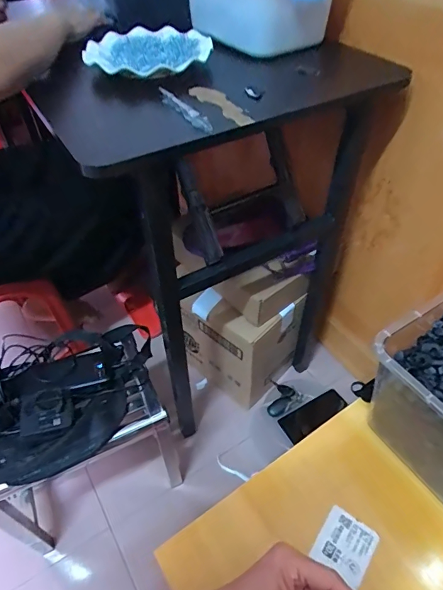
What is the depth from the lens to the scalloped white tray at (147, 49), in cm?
61.6
